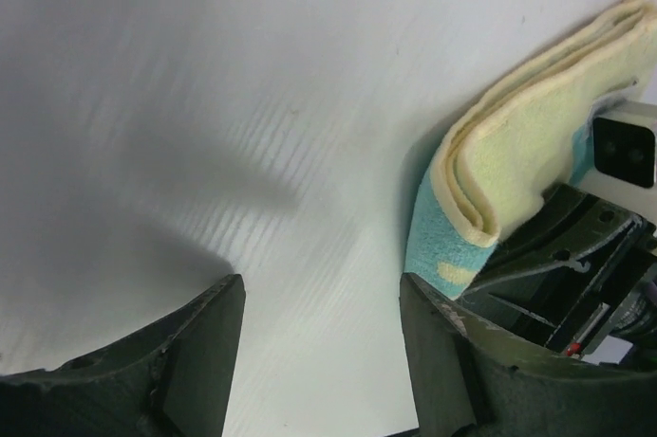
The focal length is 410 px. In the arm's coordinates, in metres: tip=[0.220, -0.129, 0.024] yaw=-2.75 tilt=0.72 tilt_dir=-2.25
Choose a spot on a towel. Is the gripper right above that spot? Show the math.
Towel: pixel (504, 152)
Spot straight below the gripper: (289, 254)
Error right in the picture ≈ 0.121 m
Error up in the picture ≈ 0.017 m
Picture right, in the arm's axes = (cos(yaw), sin(yaw)) = (cos(-2.75), sin(-2.75)) = (-0.924, -0.382)
Picture up, in the arm's axes = (-sin(yaw), cos(yaw)) = (0.382, -0.924)
Move = error right × picture right + error up × picture up = 0.121 × (-0.924, -0.382) + 0.017 × (0.382, -0.924) = (-0.105, -0.062) m
New position = tip + move = (0.220, -0.129) + (-0.105, -0.062) = (0.115, -0.191) m
Distance to move = √((-0.105)² + (-0.062)²) = 0.122 m
Lined up (within 0.02 m)? 0.122 ≥ 0.02, so no
